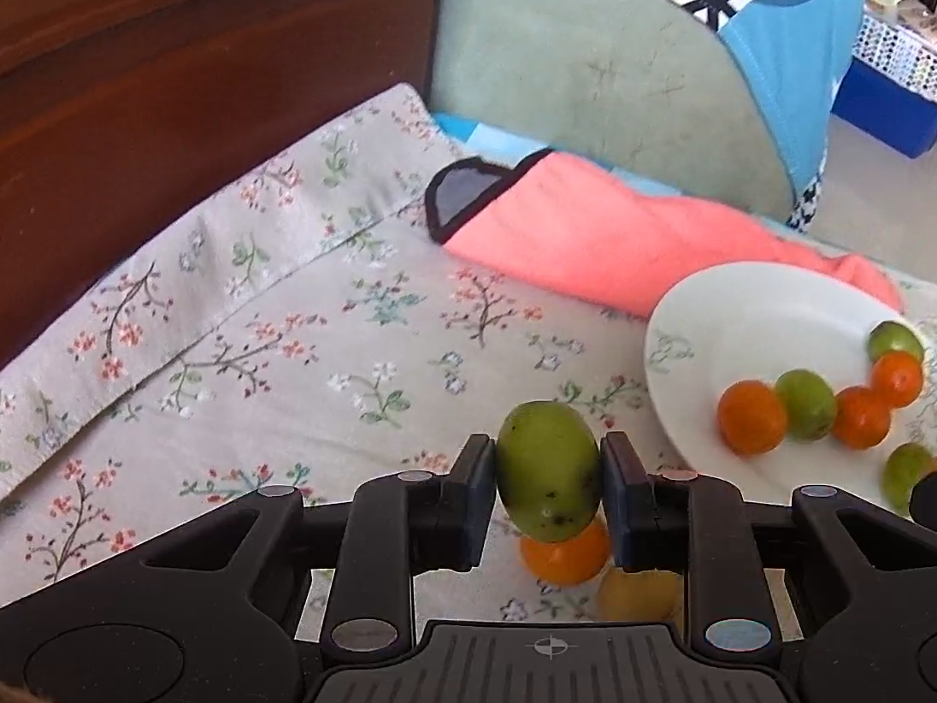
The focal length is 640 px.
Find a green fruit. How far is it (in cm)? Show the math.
Pixel: (545, 446)
Endpoints: (545, 401), (550, 541)
Apparent size = √((550 − 545)² + (541 − 401)²) = 140 px
True size ≈ 3.2 cm
Distance = focal length × true size / apparent size = 640 × 3.2 / 140 = 14.6 cm
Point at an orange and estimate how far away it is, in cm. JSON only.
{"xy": [754, 420], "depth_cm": 25.3}
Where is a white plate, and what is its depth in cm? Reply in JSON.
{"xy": [730, 323], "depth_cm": 33.2}
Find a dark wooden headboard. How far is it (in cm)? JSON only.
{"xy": [61, 103], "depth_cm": 19.9}
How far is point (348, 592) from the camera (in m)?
0.07
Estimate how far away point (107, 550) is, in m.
0.18
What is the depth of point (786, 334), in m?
0.34
